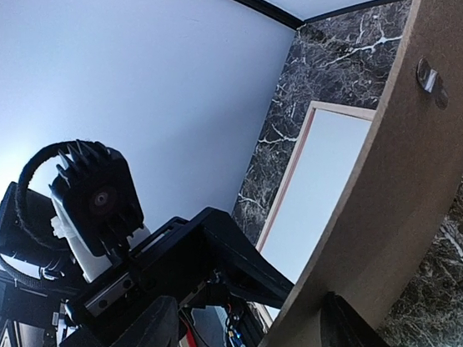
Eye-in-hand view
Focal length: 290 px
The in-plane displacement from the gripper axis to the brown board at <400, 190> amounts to 4.9 cm to the right and 4.4 cm up.
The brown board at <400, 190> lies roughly 6.6 cm from the fingertips.
